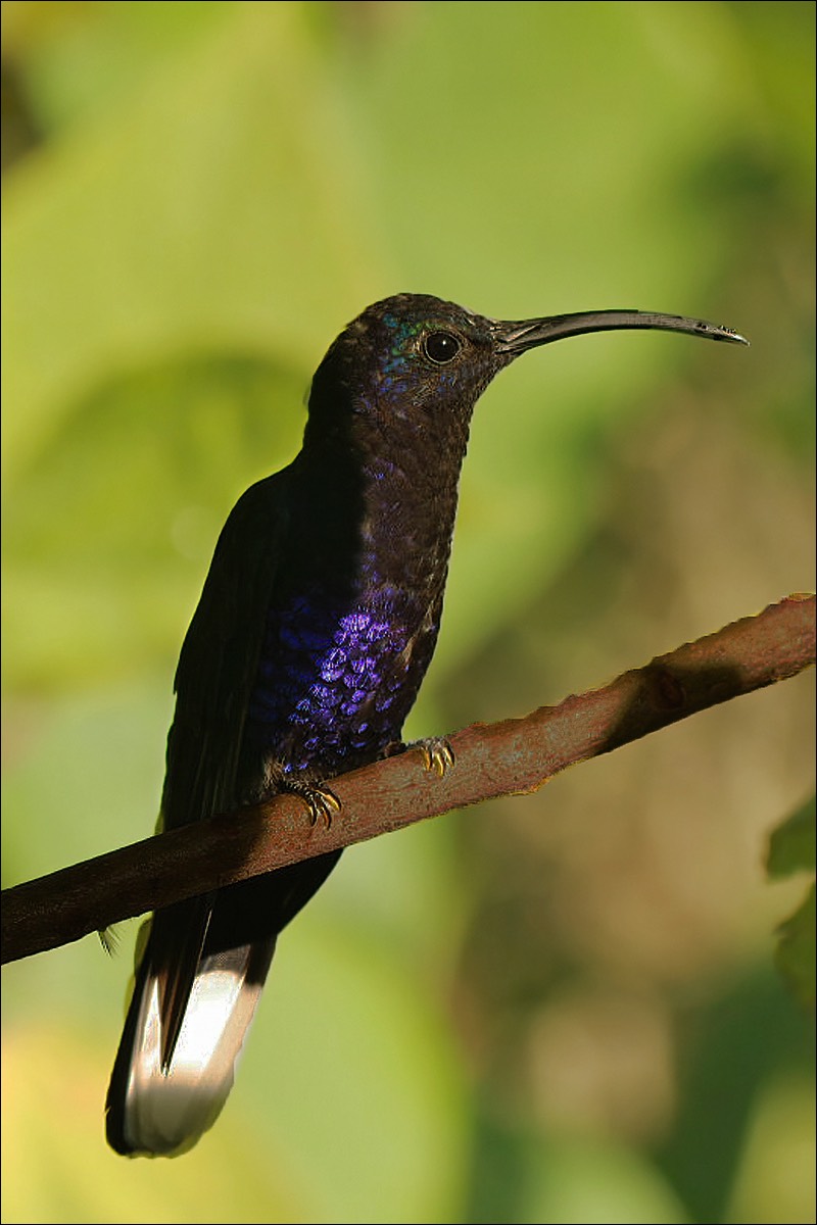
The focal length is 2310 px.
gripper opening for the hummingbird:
1.3 inches.
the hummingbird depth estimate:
10.6 inches.
